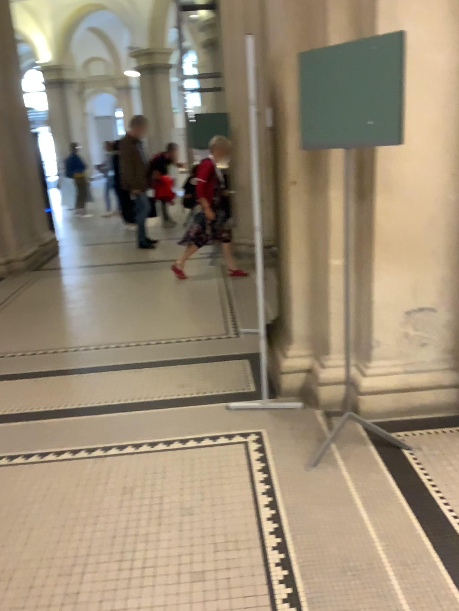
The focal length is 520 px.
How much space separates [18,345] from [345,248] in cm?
300

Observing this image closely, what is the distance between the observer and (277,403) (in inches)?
120

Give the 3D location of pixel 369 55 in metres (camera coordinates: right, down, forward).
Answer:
(0.53, -0.96, 1.98)

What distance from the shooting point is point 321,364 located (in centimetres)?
296

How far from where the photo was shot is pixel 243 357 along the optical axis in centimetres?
369

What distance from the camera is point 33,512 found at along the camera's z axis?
225 cm

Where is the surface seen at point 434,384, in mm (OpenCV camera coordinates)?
(1103, 423, 2794)

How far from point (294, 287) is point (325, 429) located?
0.82m

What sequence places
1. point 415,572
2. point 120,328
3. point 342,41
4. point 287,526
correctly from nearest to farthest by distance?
point 415,572 < point 287,526 < point 342,41 < point 120,328

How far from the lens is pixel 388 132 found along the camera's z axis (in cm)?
200

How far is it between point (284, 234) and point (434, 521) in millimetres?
1595

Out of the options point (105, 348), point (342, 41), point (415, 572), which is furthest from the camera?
point (105, 348)

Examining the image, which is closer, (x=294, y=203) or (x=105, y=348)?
(x=294, y=203)

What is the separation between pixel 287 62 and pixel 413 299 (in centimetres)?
140

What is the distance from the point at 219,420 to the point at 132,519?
0.85 m

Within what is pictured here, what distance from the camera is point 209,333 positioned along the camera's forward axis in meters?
4.18

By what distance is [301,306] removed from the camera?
3.02m

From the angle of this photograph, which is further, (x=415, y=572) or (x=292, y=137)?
(x=292, y=137)

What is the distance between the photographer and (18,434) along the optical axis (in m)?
2.87

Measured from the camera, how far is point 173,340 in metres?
4.10

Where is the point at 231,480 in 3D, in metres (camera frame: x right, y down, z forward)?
(0.01, 0.80, 2.36)

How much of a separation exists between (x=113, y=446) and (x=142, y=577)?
91 cm
